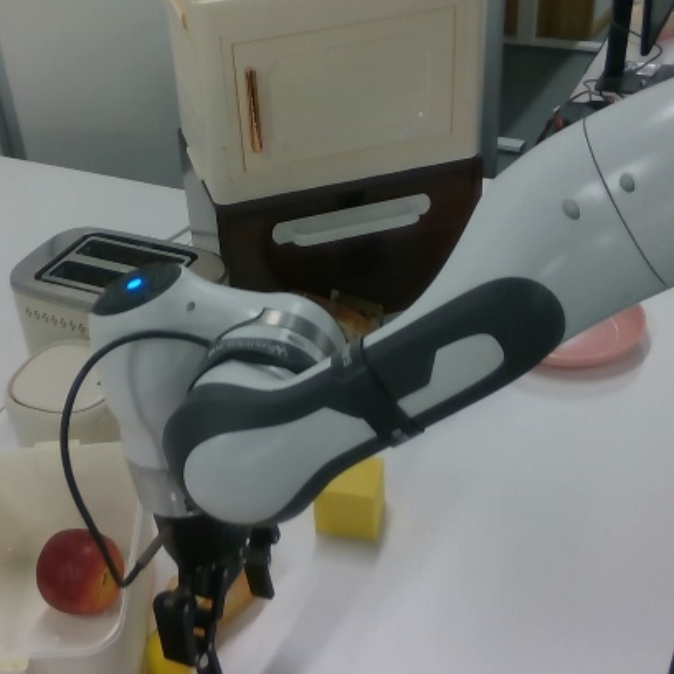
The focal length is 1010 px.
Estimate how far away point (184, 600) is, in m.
0.763
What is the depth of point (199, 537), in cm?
76.0
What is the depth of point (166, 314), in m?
0.674
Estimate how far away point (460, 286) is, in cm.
55.6
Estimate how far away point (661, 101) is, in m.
0.541
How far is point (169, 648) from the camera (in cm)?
78.4
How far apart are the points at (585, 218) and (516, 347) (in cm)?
7.9
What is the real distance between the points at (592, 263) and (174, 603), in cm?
41.3
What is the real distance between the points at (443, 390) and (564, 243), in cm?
10.4
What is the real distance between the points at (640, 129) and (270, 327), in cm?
26.0
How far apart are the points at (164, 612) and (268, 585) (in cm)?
13.7
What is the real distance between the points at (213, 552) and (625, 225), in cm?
39.8
